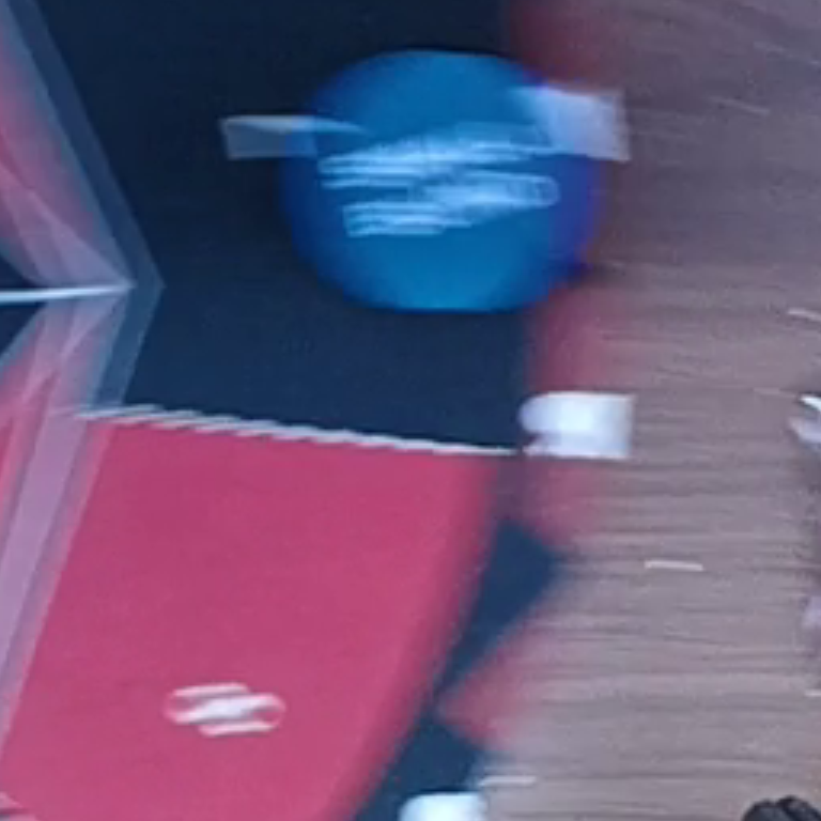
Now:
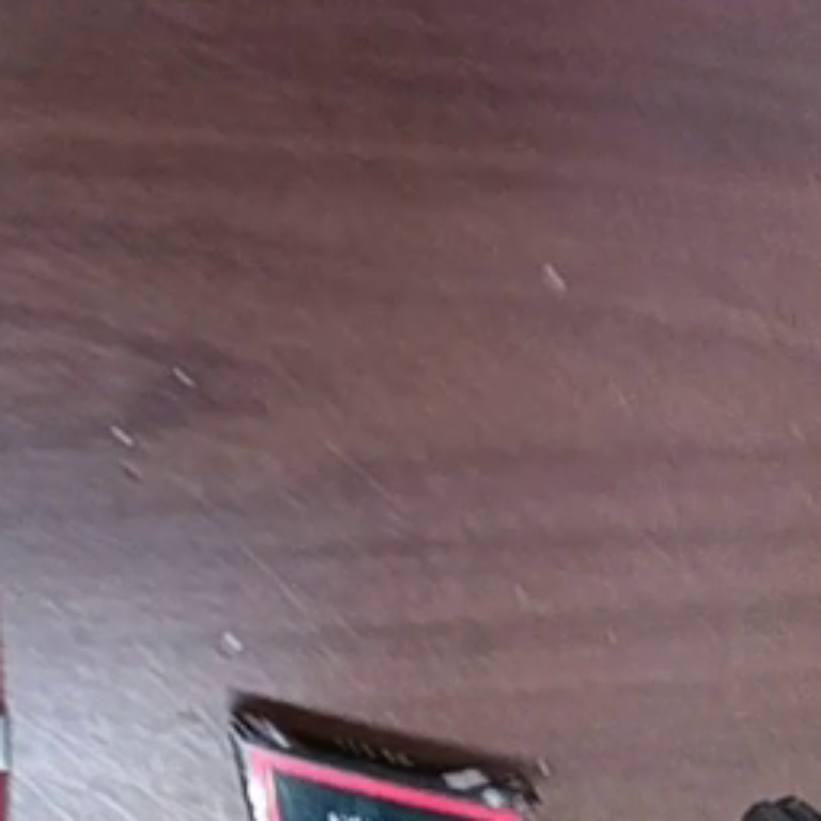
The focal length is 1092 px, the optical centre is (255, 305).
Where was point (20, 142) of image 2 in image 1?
out of view
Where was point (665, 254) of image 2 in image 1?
out of view
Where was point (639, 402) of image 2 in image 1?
out of view
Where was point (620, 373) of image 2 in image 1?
out of view
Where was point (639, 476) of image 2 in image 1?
out of view
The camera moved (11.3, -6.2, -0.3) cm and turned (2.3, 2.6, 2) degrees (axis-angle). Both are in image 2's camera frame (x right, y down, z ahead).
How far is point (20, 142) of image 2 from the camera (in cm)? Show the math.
Same point in image 1: out of view, so can't triangulate
Estimated depth ~ 20.9 cm
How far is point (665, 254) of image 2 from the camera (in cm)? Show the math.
Same point in image 1: out of view, so can't triangulate
Estimated depth ~ 21.4 cm
